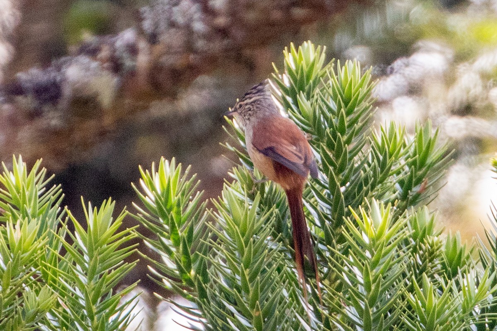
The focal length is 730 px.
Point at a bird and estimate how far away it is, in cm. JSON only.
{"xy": [281, 163], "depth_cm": 46.6}
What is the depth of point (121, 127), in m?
0.643
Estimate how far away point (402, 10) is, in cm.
61.3
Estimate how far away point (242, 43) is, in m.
0.609
